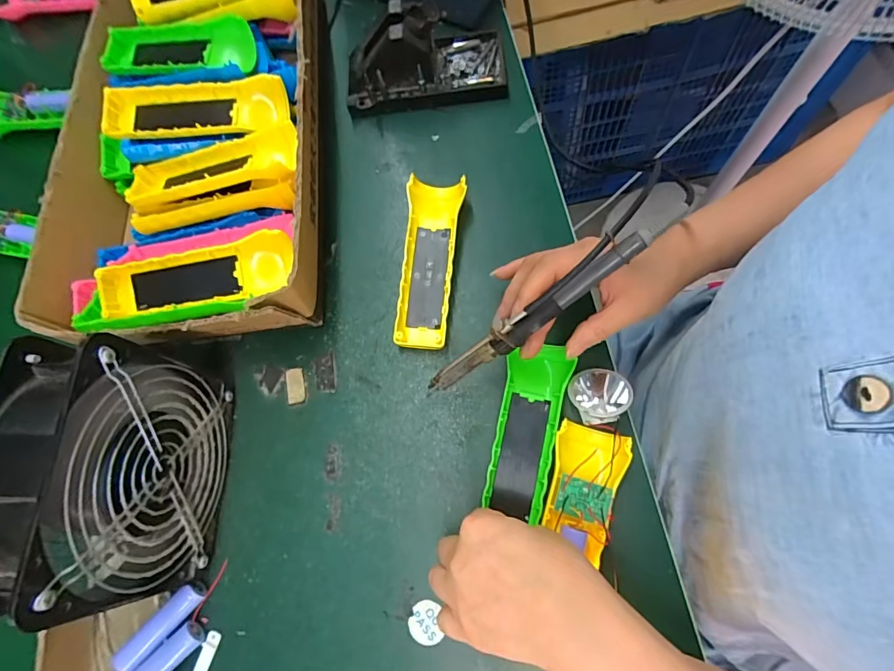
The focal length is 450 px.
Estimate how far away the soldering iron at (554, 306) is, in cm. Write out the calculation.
Opposite edges: (434, 391), (652, 234)
True size across the line of sight ≈ 17.8 cm
Size in pixels = √((652 - 434)² + (391 - 234)²) = 269 px
Distance = focal length · true size / size in pixels = 450 · 17.8 / 269 = 29.8 cm
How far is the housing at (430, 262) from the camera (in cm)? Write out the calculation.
Opposite edges: (436, 187), (422, 349)
True size across the line of sight ≈ 14.1 cm
Size in pixels = √((436 - 422)² + (349 - 187)²) = 163 px
Distance = focal length · true size / size in pixels = 450 · 14.1 / 163 = 38.9 cm
